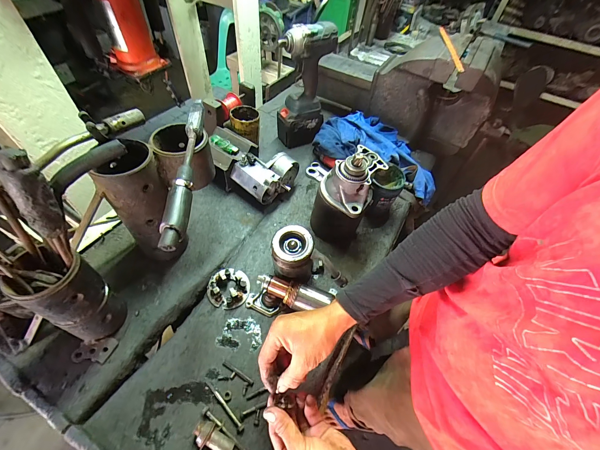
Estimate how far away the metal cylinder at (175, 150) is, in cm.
46.1
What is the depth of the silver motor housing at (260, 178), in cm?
65.8
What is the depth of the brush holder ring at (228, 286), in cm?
52.4
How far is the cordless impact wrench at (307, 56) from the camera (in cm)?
72.2
